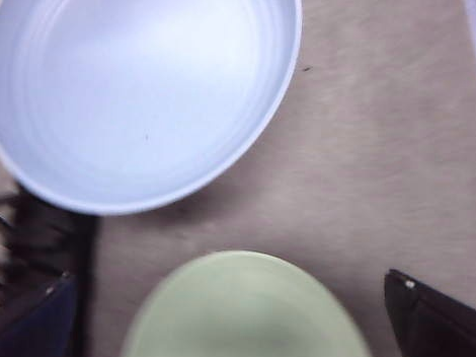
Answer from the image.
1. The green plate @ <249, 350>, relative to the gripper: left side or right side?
right
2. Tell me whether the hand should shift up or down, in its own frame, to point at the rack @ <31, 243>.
down
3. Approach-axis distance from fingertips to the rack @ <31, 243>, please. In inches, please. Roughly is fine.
11 inches
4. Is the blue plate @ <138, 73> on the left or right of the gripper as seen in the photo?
left
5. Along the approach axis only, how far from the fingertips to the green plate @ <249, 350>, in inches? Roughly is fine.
6 inches
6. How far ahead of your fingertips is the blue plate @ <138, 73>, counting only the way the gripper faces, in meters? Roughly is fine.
0.20 meters
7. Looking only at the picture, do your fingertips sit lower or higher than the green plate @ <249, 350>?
higher
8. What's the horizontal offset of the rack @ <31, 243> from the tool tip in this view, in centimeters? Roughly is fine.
left by 20 centimeters
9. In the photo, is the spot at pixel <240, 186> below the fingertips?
no
